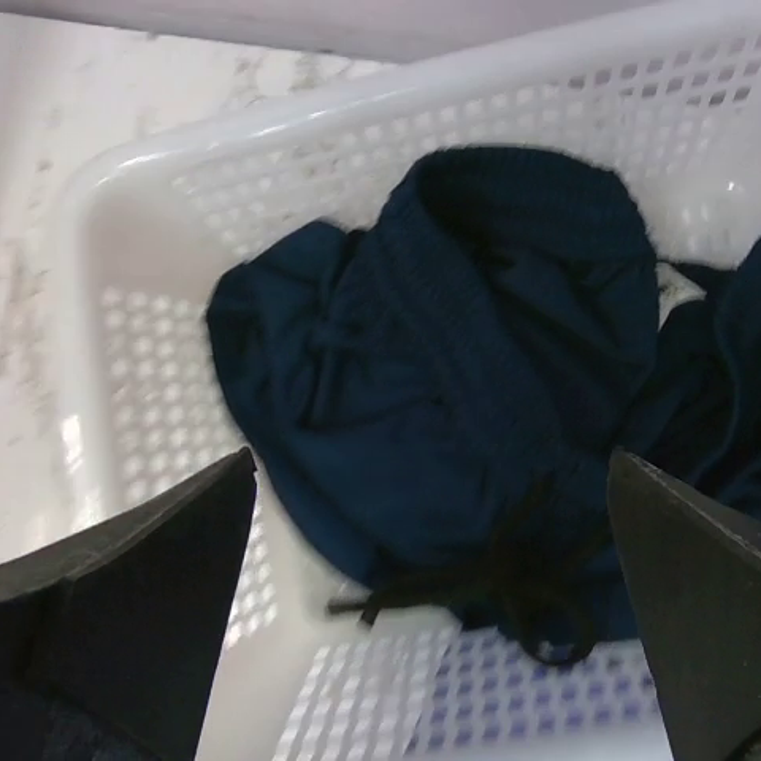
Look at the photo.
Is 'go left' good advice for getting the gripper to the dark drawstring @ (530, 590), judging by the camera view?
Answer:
No
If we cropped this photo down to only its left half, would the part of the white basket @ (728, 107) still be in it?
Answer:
No
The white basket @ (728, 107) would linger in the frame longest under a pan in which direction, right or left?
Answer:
Right
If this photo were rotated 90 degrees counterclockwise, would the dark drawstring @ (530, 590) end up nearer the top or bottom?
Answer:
Top
